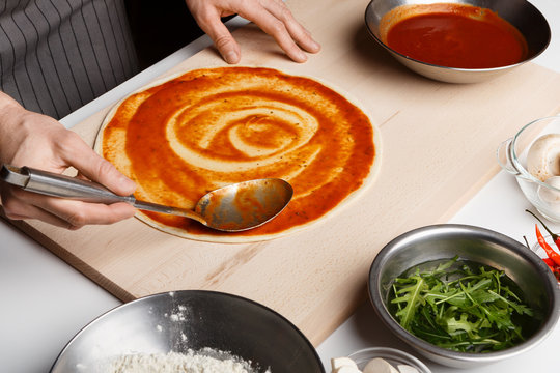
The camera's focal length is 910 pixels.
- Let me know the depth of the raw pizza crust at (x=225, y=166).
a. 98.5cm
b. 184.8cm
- a. 98.5cm
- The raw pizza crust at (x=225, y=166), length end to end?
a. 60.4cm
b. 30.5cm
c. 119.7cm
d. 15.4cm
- b. 30.5cm
